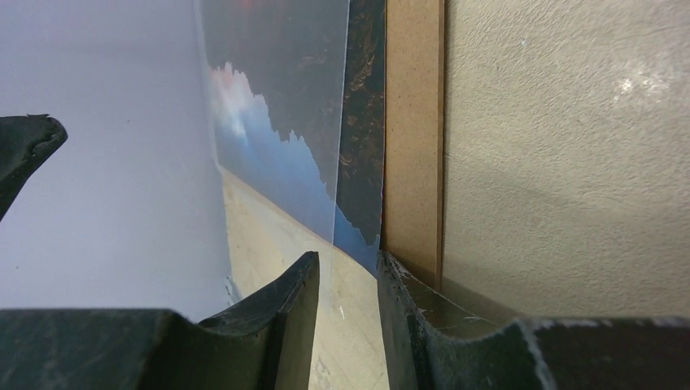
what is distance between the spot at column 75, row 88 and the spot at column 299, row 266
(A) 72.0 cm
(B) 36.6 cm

B

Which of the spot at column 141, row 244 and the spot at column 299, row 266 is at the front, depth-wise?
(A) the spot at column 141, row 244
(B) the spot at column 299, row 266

B

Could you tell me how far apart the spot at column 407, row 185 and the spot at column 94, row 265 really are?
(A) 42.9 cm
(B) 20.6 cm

A

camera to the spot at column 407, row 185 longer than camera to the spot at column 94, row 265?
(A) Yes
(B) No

B

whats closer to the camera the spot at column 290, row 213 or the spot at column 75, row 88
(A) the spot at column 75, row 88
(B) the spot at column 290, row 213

B

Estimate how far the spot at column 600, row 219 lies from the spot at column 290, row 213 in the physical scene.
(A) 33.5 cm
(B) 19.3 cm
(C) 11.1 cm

B

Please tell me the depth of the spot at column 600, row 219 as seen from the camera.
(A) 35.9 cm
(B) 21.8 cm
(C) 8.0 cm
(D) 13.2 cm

C

